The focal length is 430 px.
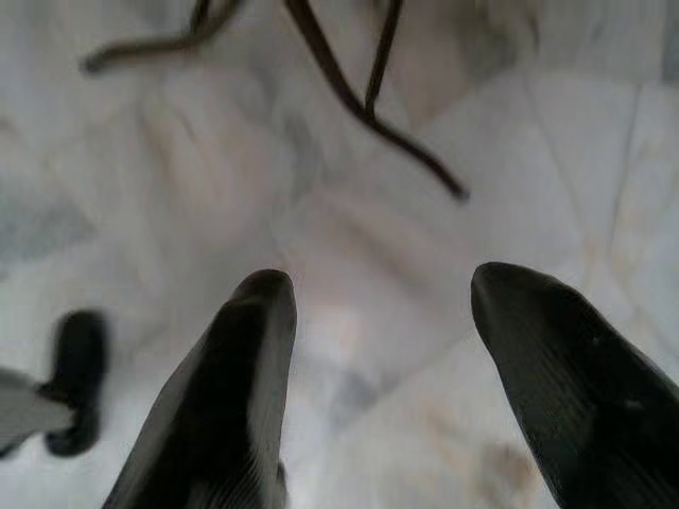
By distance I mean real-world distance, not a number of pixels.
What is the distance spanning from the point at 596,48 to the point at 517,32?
16.5 cm

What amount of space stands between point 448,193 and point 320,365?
35.4cm

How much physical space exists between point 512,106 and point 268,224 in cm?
52.7

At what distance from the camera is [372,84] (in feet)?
1.865

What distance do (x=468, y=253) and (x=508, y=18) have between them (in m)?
0.504

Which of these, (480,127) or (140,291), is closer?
(140,291)

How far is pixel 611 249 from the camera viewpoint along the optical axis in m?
0.762

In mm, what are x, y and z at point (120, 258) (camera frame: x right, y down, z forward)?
(-327, 12, 634)

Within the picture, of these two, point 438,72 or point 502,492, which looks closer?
point 502,492

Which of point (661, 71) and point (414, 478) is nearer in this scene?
point (414, 478)

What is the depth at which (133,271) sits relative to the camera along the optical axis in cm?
63.3

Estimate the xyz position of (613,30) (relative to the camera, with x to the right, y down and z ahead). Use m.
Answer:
(0.551, -0.444, 0.858)

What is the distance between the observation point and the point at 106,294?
625 millimetres

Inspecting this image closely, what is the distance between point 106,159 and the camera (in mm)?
651

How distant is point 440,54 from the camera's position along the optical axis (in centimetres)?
82.0

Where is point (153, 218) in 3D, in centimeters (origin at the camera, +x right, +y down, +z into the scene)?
(-28.3, -4.7, 64.7)

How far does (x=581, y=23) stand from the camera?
856 mm

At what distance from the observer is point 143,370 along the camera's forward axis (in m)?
0.615

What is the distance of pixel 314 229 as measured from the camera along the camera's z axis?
0.671m

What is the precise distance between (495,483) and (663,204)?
0.596 m

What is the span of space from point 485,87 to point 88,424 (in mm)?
869
